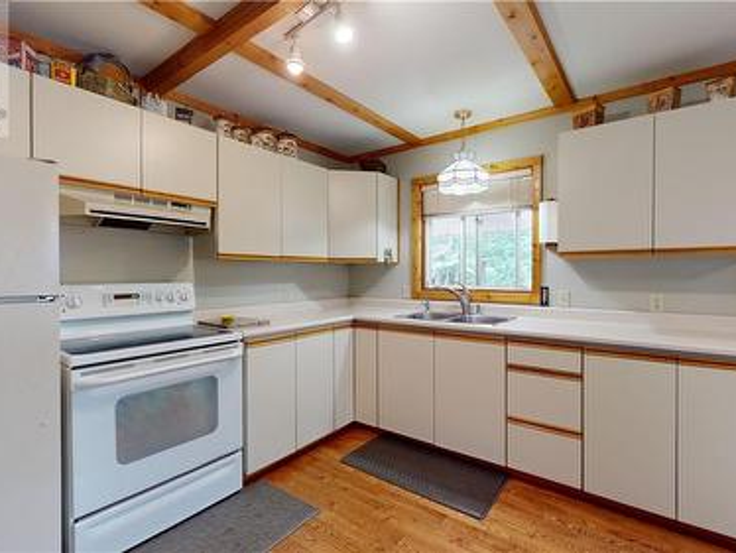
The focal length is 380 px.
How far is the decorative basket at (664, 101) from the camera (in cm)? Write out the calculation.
Endpoints: (647, 104), (681, 96)
Actual size ≈ 18.7 cm
Size in pixels = √((681 − 647)² + (104 − 96)²) = 35 px
Distance = focal length × actual size / size in pixels = 380 × 18.7 / 35 = 203.0 cm
